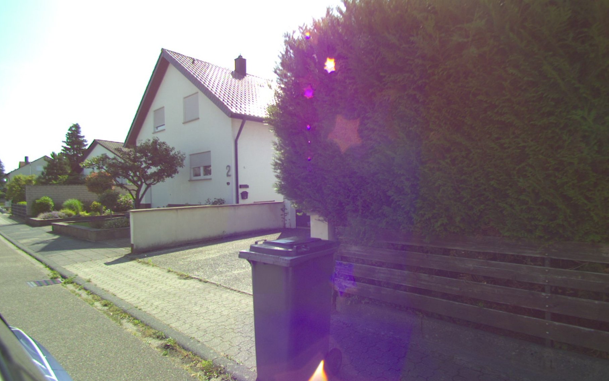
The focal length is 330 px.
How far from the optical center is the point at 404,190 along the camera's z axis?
10.7 feet

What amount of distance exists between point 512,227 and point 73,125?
5433cm

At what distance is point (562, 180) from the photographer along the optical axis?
2.48 metres

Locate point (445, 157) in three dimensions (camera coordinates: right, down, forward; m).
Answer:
(1.25, -0.28, 2.94)

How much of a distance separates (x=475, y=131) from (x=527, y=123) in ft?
1.22

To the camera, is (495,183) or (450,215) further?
(450,215)

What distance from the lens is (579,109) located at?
232cm

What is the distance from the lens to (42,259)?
8.13 m

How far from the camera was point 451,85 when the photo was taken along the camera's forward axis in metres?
2.79

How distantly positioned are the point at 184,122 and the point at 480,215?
1600cm

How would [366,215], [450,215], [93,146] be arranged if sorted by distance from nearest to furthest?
[450,215], [366,215], [93,146]

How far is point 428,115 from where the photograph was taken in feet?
9.73

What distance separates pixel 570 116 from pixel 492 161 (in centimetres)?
58

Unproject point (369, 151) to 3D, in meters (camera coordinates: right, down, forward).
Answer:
(0.68, -0.39, 3.44)

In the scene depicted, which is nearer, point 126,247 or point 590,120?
point 590,120

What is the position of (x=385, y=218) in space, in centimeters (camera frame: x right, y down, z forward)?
(83, 28, 340)

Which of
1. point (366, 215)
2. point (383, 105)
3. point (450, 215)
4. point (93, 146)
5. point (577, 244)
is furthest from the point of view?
point (93, 146)

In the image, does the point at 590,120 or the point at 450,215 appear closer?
the point at 590,120

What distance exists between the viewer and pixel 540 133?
253cm

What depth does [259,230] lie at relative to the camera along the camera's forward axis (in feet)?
35.7

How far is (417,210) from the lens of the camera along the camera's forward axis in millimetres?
3190

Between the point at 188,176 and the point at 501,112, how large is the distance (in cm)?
1538

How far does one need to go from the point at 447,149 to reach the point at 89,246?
34.1 feet
